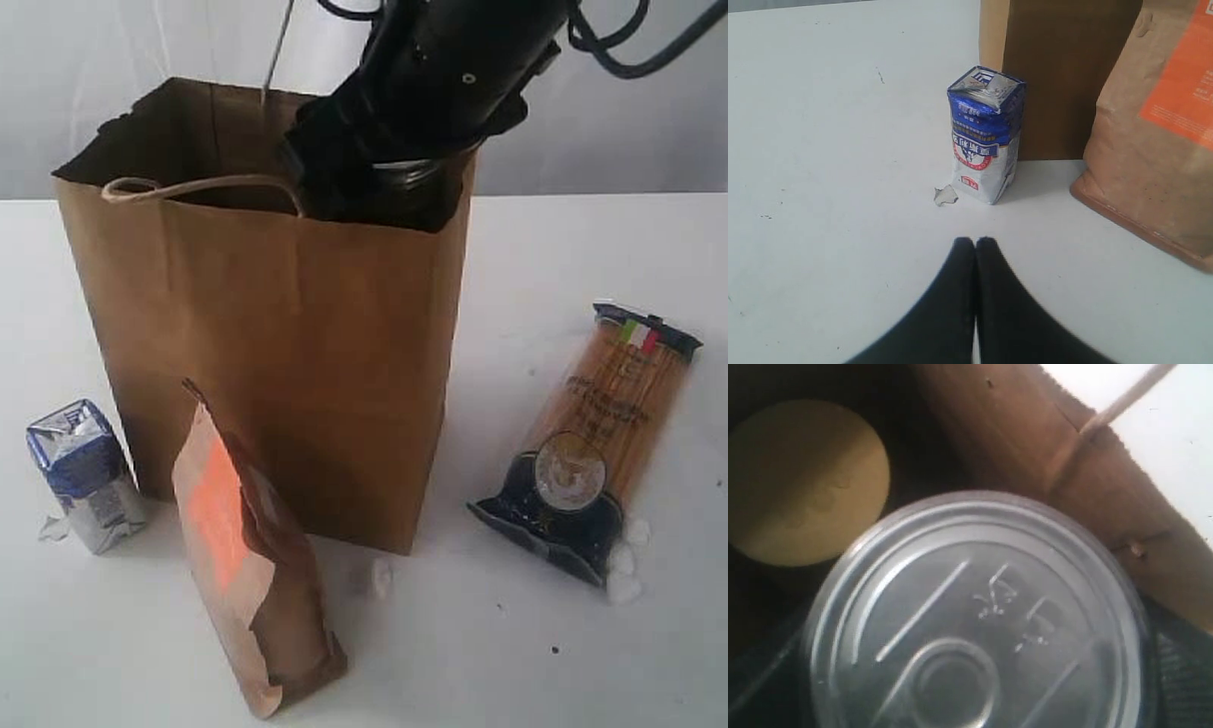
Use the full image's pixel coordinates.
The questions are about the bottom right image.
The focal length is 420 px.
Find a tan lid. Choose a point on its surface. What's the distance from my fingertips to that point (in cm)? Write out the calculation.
Where the fingertips would meet: at (971, 622), depth ≈ 12.0 cm
Tan lid: at (800, 480), depth ≈ 21.0 cm
Forward = object depth - fingertip depth = 21.0 - 12.0 = 9.0 cm
Right of the fingertips ≈ -8.4 cm
Down from the fingertips ≈ -4.6 cm
Distance = sqrt(forward^2 + right^2 + down^2) = sqrt(9.0^2 + (-8.4)^2 + (-4.6)^2) = 13.1 cm
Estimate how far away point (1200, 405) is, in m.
0.425
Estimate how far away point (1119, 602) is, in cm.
9.6
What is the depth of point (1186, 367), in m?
0.435
